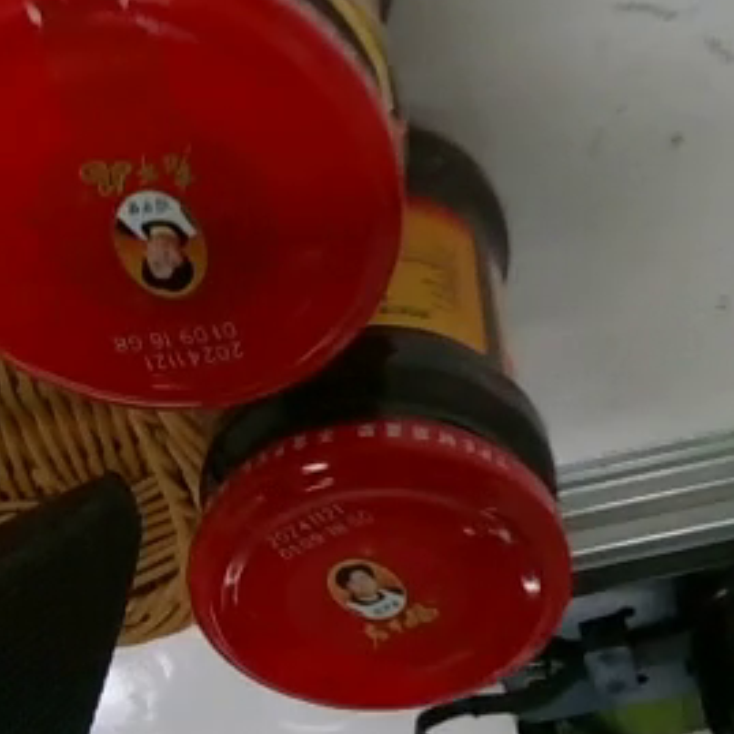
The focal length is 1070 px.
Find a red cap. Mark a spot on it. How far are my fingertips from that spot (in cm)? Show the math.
Where the fingertips would meet: at (451, 506), depth ≈ 14.9 cm
Red cap: at (377, 563), depth ≈ 17.7 cm
Ahead = object depth - fingertip depth = 17.7 - 14.9 = 2.8 cm
Right of the fingertips ≈ -1.3 cm
Down from the fingertips ≈ 1.2 cm
Distance = sqrt(ahead^2 + right^2 + down^2) = sqrt(2.8^2 + (-1.3)^2 + 1.2^2) = 3.3 cm
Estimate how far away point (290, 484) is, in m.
0.166
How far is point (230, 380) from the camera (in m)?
0.151
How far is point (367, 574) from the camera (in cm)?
17.8
